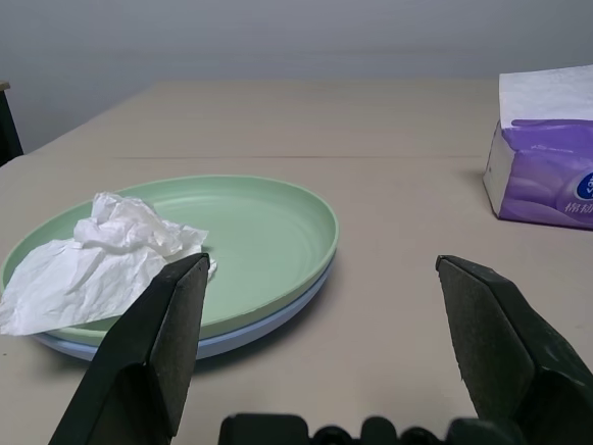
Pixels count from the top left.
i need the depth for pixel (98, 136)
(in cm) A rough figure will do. 56 centimetres
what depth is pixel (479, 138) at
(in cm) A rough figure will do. 53 centimetres
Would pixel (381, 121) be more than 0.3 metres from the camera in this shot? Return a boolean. True
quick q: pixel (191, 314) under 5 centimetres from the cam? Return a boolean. False
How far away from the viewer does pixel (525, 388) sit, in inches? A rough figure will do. 3 inches
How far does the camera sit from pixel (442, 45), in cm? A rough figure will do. 136 centimetres
